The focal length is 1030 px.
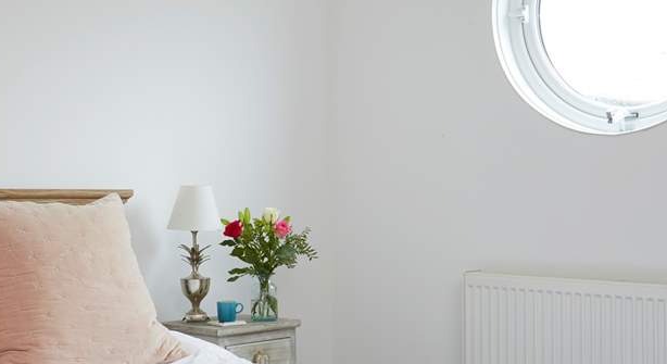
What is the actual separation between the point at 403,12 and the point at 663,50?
3.19 ft

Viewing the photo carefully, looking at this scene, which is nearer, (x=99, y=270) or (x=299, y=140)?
(x=99, y=270)

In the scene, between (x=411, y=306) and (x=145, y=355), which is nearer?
(x=145, y=355)

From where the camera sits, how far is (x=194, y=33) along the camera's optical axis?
12.3 ft

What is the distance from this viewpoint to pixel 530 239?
145 inches

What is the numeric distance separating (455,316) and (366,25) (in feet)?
3.94

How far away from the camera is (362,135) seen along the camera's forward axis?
4181 millimetres

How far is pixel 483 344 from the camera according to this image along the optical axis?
12.1 feet

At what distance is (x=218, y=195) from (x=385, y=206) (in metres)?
0.68

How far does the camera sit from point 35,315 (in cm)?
245

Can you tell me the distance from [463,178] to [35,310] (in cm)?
188

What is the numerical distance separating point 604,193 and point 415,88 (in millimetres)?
860

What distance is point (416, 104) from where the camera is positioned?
4015 mm

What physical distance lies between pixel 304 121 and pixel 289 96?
13 cm

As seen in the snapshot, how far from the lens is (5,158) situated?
3167 millimetres

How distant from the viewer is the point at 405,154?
13.3ft

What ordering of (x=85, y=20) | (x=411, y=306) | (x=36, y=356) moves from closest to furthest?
(x=36, y=356) → (x=85, y=20) → (x=411, y=306)

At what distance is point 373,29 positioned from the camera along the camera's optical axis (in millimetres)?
4147

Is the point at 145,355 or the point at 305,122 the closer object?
the point at 145,355

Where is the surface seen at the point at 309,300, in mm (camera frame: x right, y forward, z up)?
(-100, 4184, -478)

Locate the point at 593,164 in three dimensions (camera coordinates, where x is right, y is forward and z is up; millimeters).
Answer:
(850, 3530, 57)

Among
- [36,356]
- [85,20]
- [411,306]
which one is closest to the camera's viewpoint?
[36,356]

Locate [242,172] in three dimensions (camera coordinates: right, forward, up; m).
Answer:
(-0.35, 3.93, 0.04)
